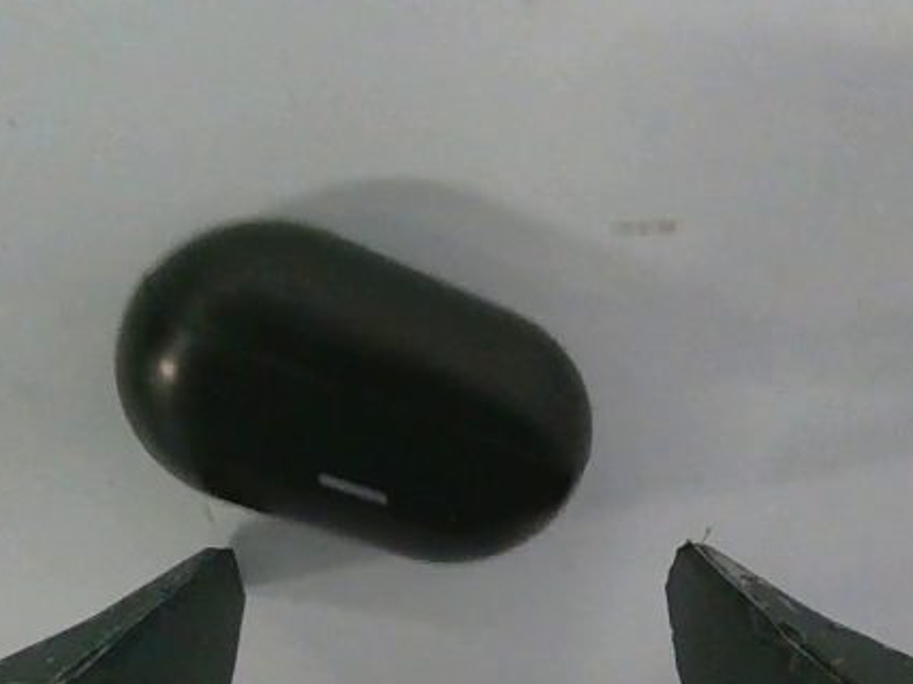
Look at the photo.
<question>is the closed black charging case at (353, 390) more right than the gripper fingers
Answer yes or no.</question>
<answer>No</answer>
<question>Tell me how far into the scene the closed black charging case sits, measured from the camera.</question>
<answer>119 mm</answer>
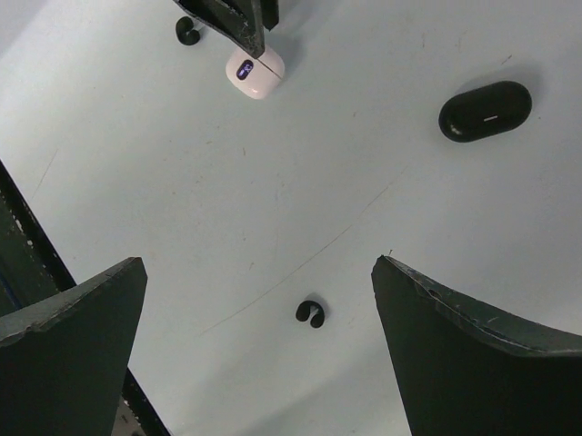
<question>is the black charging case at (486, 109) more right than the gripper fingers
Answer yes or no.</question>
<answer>Yes</answer>
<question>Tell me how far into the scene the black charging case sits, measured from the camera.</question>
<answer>304 mm</answer>
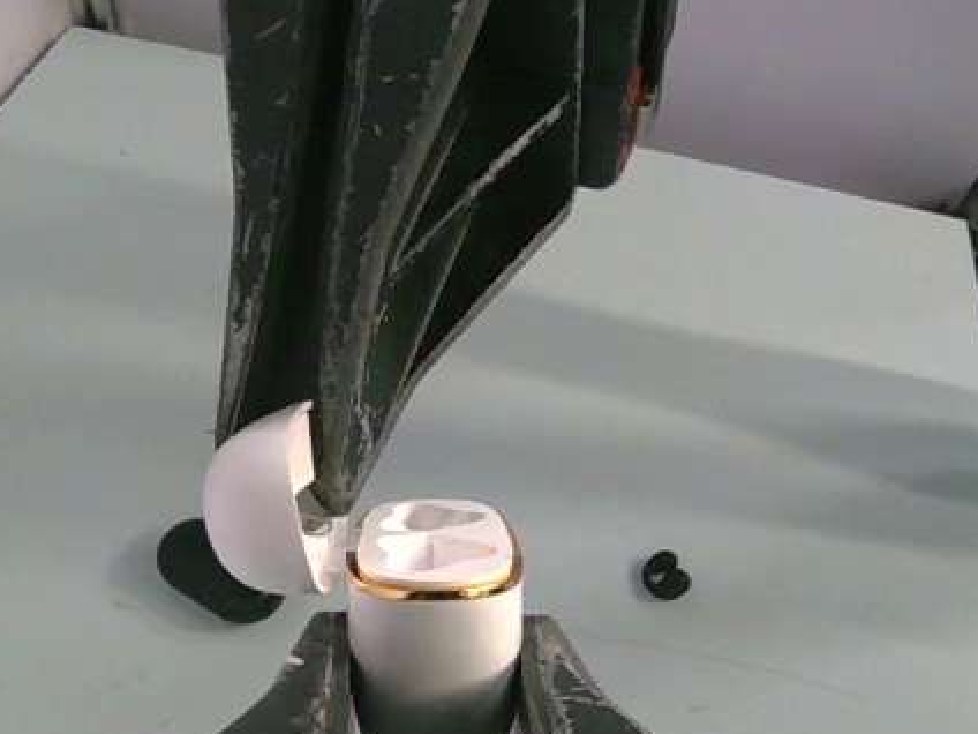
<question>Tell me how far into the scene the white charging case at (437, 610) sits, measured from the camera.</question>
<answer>118 mm</answer>
